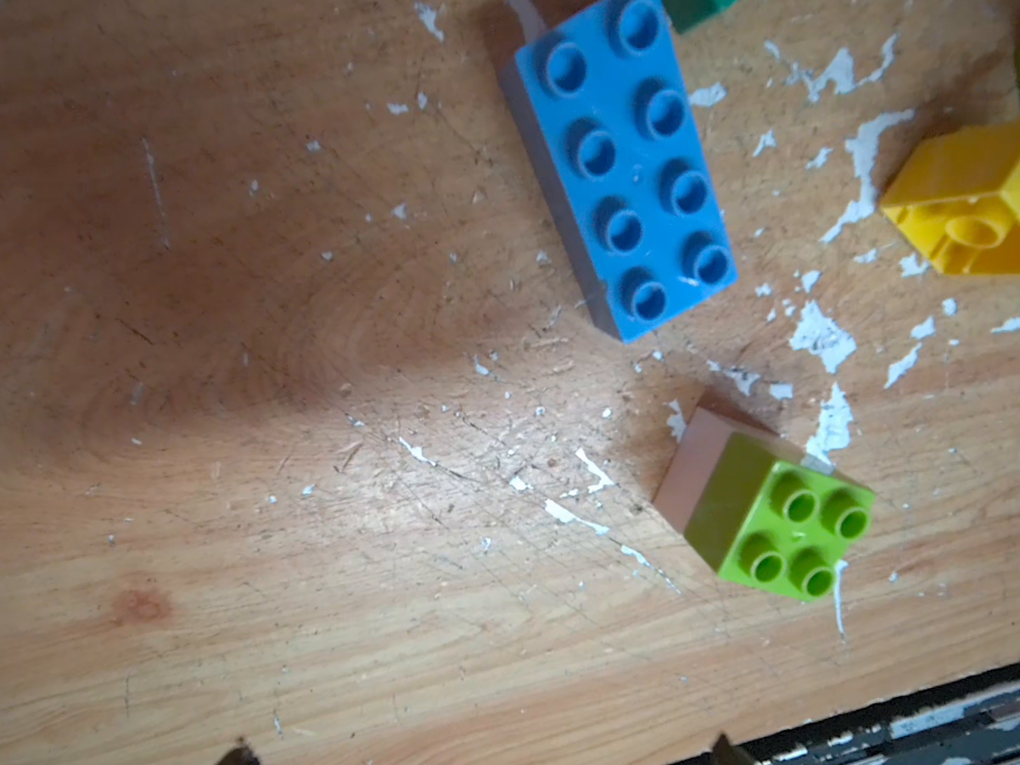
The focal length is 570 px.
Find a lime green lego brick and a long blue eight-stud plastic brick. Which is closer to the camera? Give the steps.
Lime green lego brick: pixel (776, 519), depth ≈ 14.1 cm
Long blue eight-stud plastic brick: pixel (596, 92), depth ≈ 12.0 cm
Comparison: 12.0 < 14.1
Answer: long blue eight-stud plastic brick
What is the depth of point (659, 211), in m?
0.130
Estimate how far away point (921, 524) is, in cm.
19.9
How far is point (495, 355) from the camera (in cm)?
15.5
